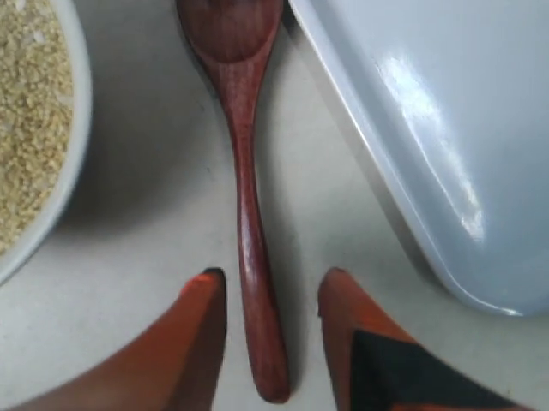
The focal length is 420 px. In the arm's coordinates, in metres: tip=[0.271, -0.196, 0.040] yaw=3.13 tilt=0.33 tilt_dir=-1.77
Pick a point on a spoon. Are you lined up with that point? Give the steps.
Spoon: pixel (229, 33)
Where the gripper would land: (271, 269)
Offset right in the picture ≈ -0.016 m
Offset up in the picture ≈ 0.086 m
Picture right, in the arm's axes = (cos(yaw), sin(yaw)) = (cos(3.13), sin(3.13)) = (-1.000, 0.012)
Picture up, in the arm's axes = (-sin(yaw), cos(yaw)) = (-0.012, -1.000)
Move = offset right × picture right + offset up × picture up = -0.016 × (-1.000, 0.012) + 0.086 × (-0.012, -1.000) = (0.015, -0.086) m
Goal = tip + move = (0.271, -0.196) + (0.015, -0.086) = (0.286, -0.282) m
Length of the move = √(0.015² + (-0.086)²) = 0.087 m
Lined up (within 0.02 m)? 0.087 ≥ 0.02, so no
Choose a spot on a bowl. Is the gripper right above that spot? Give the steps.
Bowl: pixel (39, 229)
Where the gripper would land: (271, 269)
Offset right in the picture ≈ -0.063 m
Offset up in the picture ≈ 0.020 m
Picture right, in the arm's axes = (cos(yaw), sin(yaw)) = (cos(3.13), sin(3.13)) = (-1.000, 0.012)
Picture up, in the arm's axes = (-sin(yaw), cos(yaw)) = (-0.012, -1.000)
Move = offset right × picture right + offset up × picture up = -0.063 × (-1.000, 0.012) + 0.020 × (-0.012, -1.000) = (0.063, -0.021) m
Goal = tip + move = (0.271, -0.196) + (0.063, -0.021) = (0.334, -0.217) m
Length of the move = √(0.063² + (-0.021)²) = 0.066 m
Lined up (within 0.02 m)? 0.066 ≥ 0.02, so no
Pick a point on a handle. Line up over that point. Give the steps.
Handle: pixel (262, 320)
Where the gripper would land: (271, 269)
Offset right in the picture ≈ -0.004 m
Offset up in the picture ≈ -0.018 m
Picture right, in the arm's axes = (cos(yaw), sin(yaw)) = (cos(3.13), sin(3.13)) = (-1.000, 0.012)
Picture up, in the arm's axes = (-sin(yaw), cos(yaw)) = (-0.012, -1.000)
Move = offset right × picture right + offset up × picture up = -0.004 × (-1.000, 0.012) + (-0.018) × (-0.012, -1.000) = (0.004, 0.018) m
Goal = tip + move = (0.271, -0.196) + (0.004, 0.018) = (0.275, -0.178) m
Length of the move = √(0.004² + 0.018²) = 0.018 m
Already lined up (within 0.02 m)? 0.018 < 0.02, so yes
